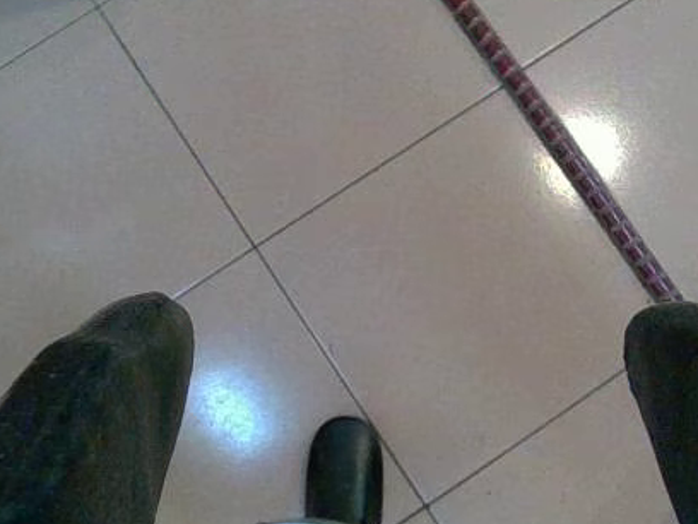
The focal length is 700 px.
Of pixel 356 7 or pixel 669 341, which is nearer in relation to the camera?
pixel 669 341

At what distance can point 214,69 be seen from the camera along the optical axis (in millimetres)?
677

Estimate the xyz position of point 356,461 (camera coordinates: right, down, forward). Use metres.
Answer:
(0.006, 0.181, 0.611)

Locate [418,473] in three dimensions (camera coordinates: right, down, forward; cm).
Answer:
(6.4, 19.7, 62.5)

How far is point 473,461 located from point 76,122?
1.646 ft

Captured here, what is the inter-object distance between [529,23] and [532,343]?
12.21 inches

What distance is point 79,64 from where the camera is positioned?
682 millimetres

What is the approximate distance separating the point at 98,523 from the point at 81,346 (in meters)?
0.019

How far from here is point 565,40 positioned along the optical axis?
670 millimetres

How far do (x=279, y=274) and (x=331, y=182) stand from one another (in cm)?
10.1

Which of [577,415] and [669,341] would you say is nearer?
[669,341]

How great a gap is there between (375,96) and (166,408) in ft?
1.991

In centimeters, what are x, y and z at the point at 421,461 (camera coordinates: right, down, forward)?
(6.7, 18.6, 62.7)

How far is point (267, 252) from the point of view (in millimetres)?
653

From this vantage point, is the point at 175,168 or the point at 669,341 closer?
the point at 669,341

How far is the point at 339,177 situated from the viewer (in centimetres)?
66.0

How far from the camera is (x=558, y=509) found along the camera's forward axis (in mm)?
616

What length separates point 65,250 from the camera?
25.89 inches

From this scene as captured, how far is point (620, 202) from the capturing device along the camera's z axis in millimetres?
646

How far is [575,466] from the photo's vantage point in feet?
2.034

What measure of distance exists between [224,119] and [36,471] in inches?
25.08
